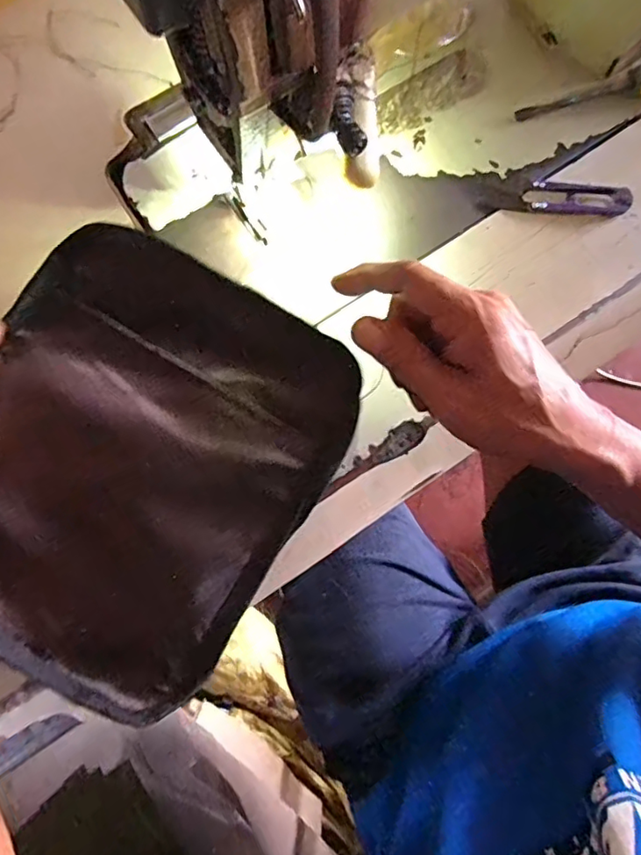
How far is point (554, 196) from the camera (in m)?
0.381
